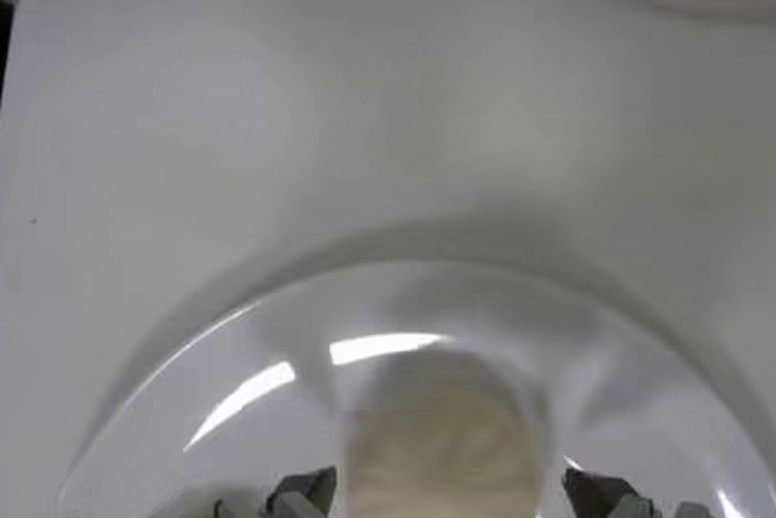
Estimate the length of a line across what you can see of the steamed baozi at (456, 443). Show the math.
Physical span ≈ 8.0 cm
Endpoints: (354, 443), (540, 443)
Span in pixels = 540 − 354 = 186 px
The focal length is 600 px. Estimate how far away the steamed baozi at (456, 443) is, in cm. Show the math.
Depth = focal length × physical span / span in pixels = 600 × 8.0 / 186 = 25.8 cm
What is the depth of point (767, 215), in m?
0.27
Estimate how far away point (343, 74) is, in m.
0.27
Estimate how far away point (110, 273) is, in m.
0.27
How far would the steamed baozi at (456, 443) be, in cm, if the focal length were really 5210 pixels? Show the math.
Depth = focal length × physical span / span in pixels = 5210 × 8.0 / 186 = 224.1 cm
